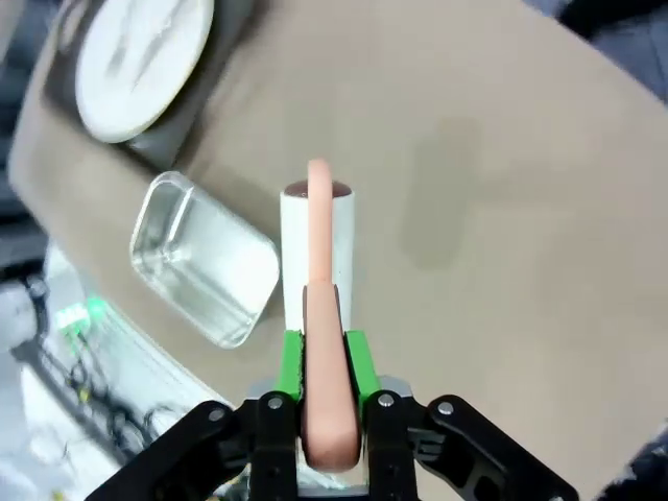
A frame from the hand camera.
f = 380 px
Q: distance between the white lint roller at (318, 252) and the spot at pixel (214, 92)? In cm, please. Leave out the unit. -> 31.8
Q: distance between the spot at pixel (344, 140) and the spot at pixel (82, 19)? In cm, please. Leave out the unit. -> 54.8
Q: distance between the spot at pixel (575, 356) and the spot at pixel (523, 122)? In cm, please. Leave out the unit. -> 24.7
